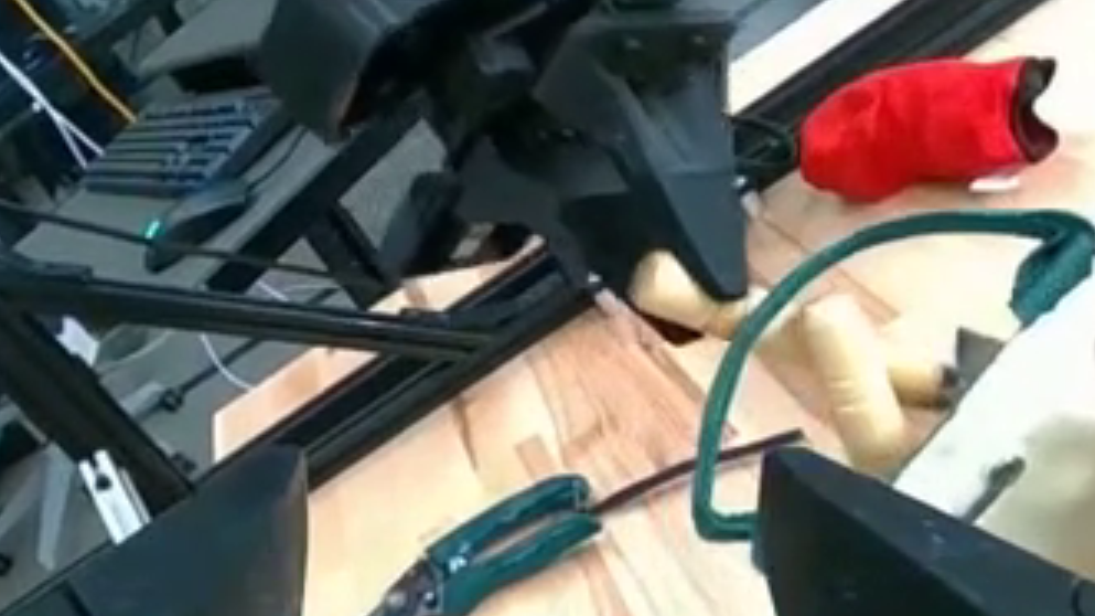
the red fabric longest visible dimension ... 11.9 cm
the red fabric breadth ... 6.2 cm
